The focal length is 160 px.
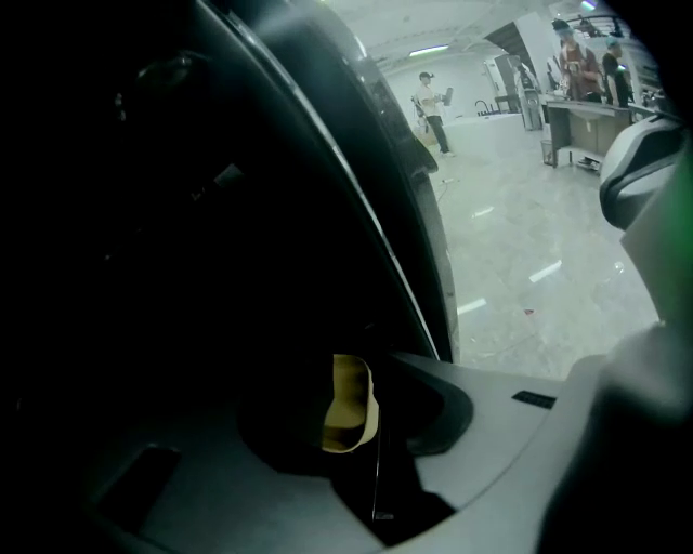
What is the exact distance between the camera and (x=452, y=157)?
7.603 ft

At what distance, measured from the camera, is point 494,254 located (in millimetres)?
819

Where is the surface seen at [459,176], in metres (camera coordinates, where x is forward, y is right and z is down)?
(1.689, 1.424, -1.259)

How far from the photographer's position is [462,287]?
817 millimetres

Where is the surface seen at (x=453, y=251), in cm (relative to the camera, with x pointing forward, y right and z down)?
(102.2, 72.3, -15.8)

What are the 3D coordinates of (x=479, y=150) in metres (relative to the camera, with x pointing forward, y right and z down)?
(1.684, 1.923, -1.831)

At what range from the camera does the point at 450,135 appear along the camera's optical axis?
207.0 centimetres

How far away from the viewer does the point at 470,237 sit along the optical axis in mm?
1013

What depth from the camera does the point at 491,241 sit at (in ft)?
2.916

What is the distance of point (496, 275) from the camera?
73.7 centimetres

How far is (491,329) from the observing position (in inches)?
23.48

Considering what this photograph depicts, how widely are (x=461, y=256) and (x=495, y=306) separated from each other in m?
0.415

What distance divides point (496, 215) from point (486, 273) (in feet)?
2.058

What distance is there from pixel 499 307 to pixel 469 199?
3.922 feet

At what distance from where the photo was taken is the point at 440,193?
65.17 inches
